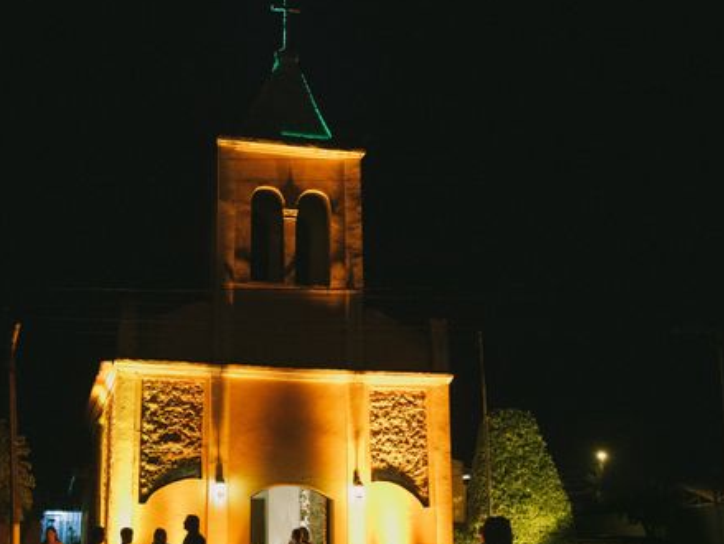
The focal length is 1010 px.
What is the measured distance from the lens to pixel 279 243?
19.3m

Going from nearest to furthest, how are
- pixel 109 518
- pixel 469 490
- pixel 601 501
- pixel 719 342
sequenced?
1. pixel 719 342
2. pixel 109 518
3. pixel 469 490
4. pixel 601 501

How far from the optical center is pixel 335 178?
769 inches

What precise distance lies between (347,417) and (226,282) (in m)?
3.31

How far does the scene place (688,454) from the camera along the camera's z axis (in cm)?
4348

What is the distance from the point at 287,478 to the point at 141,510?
2.65 metres

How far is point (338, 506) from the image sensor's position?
58.8 feet

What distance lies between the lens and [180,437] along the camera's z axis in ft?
57.1

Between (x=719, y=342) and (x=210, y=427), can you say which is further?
(x=210, y=427)

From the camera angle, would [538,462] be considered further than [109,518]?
Yes

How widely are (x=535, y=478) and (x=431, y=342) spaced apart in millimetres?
4910

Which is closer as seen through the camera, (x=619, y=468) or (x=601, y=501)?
(x=601, y=501)

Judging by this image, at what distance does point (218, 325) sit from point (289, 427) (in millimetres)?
2244

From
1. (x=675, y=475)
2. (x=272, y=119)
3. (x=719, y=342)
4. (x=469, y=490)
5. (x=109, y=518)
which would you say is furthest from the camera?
(x=675, y=475)

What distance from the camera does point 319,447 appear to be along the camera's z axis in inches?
711

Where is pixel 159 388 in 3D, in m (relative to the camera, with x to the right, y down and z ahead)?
(-3.55, 2.03, 17.48)

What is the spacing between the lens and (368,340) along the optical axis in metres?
19.0

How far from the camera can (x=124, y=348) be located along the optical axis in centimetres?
1723

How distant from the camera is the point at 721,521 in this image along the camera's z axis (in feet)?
114

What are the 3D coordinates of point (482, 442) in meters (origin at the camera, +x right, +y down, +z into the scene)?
(2.68, 3.81, 22.69)

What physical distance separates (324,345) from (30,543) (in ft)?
43.6

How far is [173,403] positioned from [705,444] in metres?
30.8

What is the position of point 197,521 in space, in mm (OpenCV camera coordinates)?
(-2551, 3868, 15435)
